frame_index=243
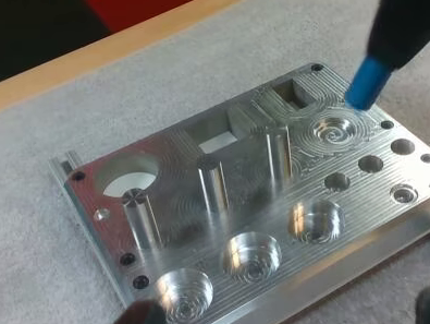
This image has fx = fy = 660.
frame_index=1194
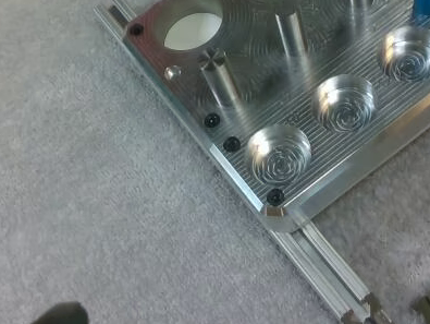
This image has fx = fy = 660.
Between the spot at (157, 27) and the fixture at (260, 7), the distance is 7.4cm.
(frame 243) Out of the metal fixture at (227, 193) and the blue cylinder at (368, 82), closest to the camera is the blue cylinder.
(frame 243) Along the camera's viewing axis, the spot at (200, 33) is 73.4cm out.
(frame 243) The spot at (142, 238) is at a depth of 45.1cm.
